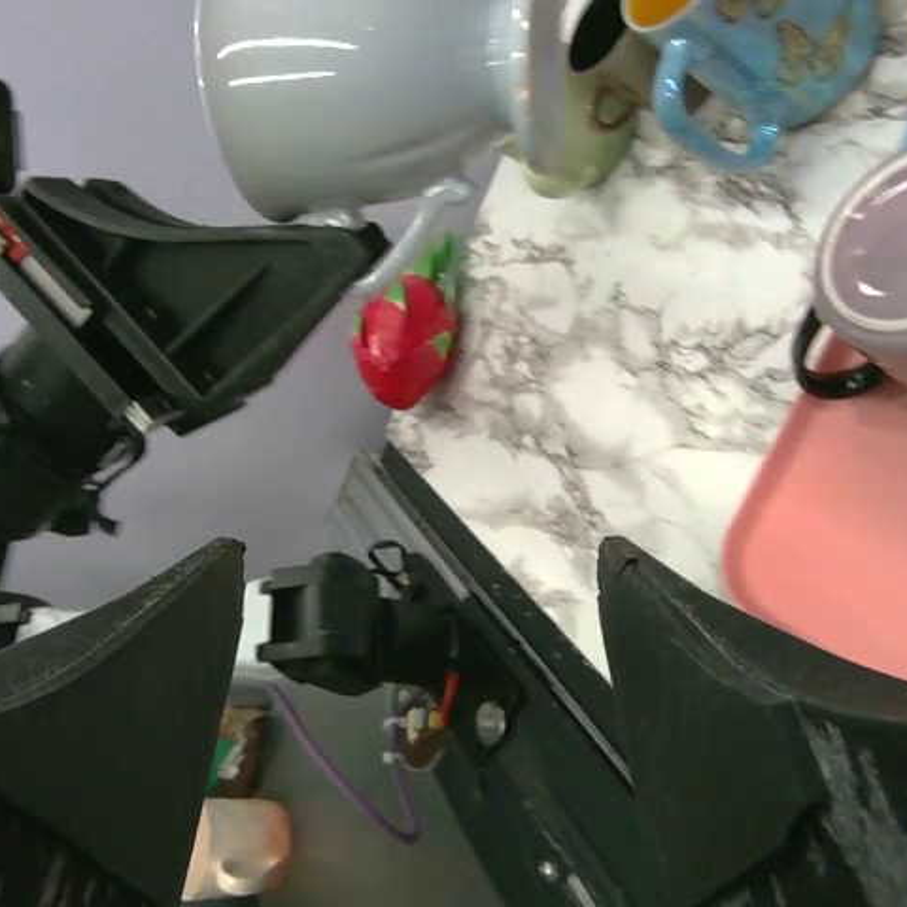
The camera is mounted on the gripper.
gripper left of the pale blue mug located at (781, 57)? Write 1 for yes and 0 for no. Answer: 1
As the picture shows it, must the pink tray located at (887, 539) be moved right or left so that it lines up with the unmoving gripper? Answer: left
is the pale blue mug located at (781, 57) down or up from the pink tray located at (887, 539) in the photo? one word answer Answer: up
Is 0.59 m of forward travel enough to carry the fingertips beyond the point where they line up with the pale blue mug located at (781, 57)? Write 1 for yes and 0 for no. Answer: 1
